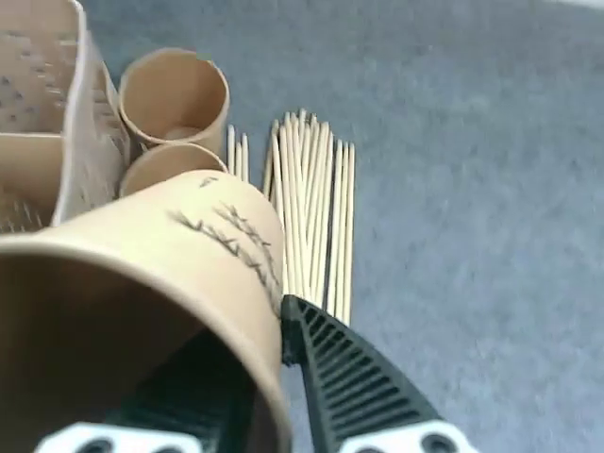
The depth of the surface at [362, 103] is 41.0 cm.
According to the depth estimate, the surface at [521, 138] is 41.9 cm from the camera.
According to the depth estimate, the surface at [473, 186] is 39.6 cm from the camera.
